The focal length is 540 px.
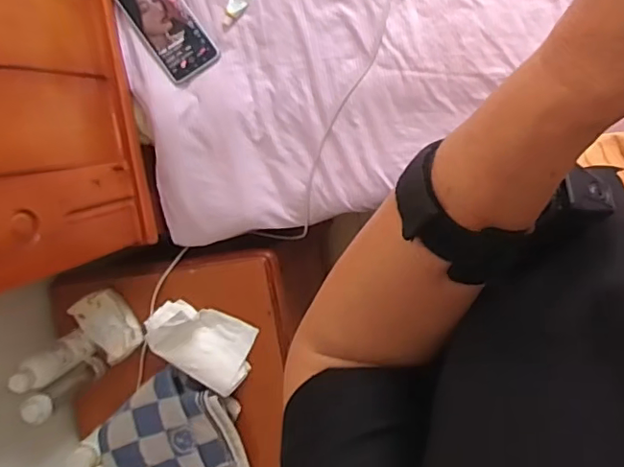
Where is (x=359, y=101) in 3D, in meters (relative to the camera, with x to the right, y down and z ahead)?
(0.069, -0.190, 0.741)

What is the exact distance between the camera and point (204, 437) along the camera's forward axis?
2.971 ft

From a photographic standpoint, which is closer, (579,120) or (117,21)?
(579,120)

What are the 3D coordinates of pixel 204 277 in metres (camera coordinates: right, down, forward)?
(-0.158, 0.062, 0.873)

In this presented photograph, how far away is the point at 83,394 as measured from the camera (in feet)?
3.080

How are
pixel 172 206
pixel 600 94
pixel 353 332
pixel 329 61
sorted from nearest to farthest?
pixel 600 94 → pixel 353 332 → pixel 329 61 → pixel 172 206

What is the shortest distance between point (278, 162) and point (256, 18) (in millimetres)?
209

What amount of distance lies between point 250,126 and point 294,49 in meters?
0.129

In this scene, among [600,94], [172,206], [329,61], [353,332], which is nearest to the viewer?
[600,94]

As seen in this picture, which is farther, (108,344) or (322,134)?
(108,344)

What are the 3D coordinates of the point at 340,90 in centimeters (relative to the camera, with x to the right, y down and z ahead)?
(4.2, -20.5, 74.2)

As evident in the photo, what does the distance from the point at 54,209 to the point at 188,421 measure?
40.2 centimetres

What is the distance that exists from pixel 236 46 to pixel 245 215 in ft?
0.801

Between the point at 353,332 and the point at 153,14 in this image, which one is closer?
the point at 353,332

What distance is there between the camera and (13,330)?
2.882 ft

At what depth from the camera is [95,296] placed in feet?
2.893

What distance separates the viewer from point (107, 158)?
2.571 ft

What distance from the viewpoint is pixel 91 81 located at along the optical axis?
763 millimetres

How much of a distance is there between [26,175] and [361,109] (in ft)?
1.353

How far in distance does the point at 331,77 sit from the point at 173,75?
0.225m

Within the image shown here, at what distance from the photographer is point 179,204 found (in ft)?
2.692

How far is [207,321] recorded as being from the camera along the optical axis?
868mm

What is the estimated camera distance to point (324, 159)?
0.779m
